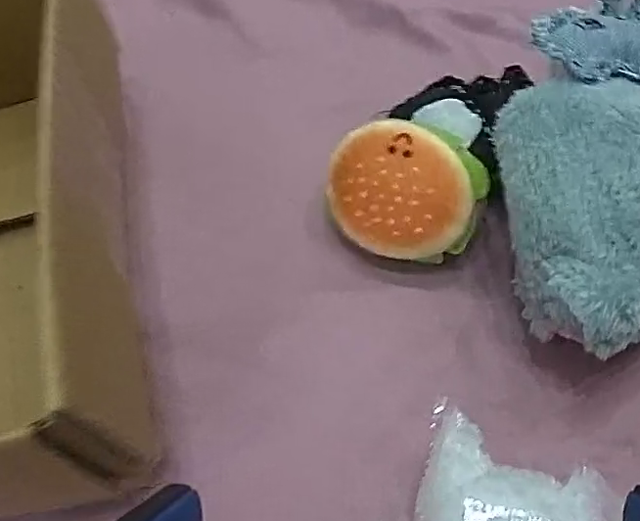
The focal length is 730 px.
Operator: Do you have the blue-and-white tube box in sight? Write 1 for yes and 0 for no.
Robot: 0
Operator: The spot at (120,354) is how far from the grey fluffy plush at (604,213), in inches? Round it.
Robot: 6
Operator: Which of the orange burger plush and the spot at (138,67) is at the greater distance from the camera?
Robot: spot at (138,67)
